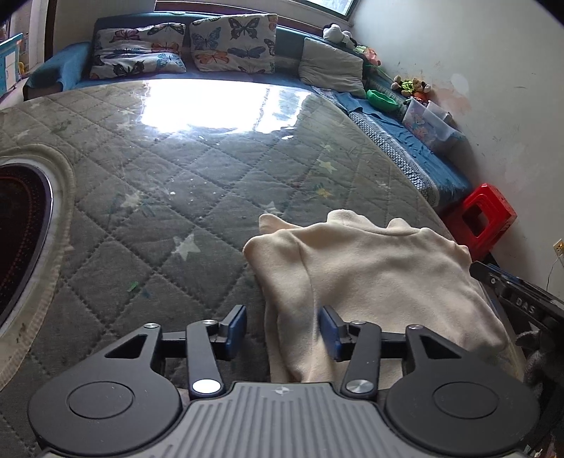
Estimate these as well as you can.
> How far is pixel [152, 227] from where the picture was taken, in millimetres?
192
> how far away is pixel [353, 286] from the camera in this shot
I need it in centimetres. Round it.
19
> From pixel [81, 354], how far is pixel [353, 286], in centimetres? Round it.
20
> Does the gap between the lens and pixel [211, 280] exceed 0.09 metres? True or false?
True
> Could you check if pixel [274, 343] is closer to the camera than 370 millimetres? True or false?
True
